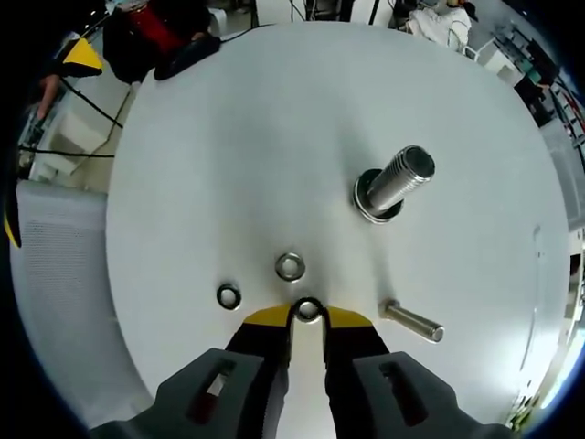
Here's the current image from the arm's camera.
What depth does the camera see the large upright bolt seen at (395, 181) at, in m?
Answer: It's 0.082 m away.
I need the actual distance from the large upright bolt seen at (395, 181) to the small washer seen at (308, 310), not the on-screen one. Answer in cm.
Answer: It's about 9.6 cm.
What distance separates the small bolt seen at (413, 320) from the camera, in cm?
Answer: The depth is 8.3 cm.
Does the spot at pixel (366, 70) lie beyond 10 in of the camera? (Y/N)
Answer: N
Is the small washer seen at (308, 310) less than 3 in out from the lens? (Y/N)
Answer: N
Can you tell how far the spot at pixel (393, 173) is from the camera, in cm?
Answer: It's 8.0 cm away.
